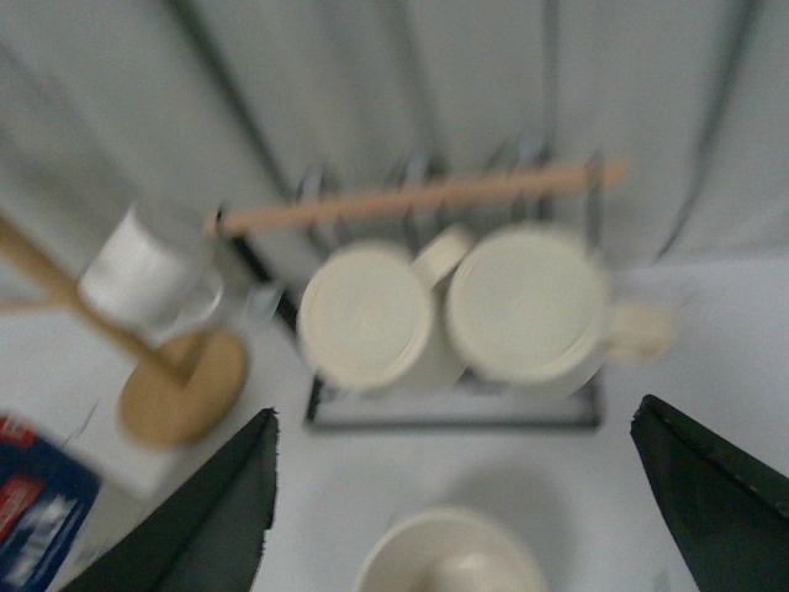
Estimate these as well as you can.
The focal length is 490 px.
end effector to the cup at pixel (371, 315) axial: 12.1 centimetres.
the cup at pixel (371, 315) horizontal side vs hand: Left.
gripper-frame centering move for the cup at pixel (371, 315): 1.9 centimetres to the left / 5.1 centimetres down.
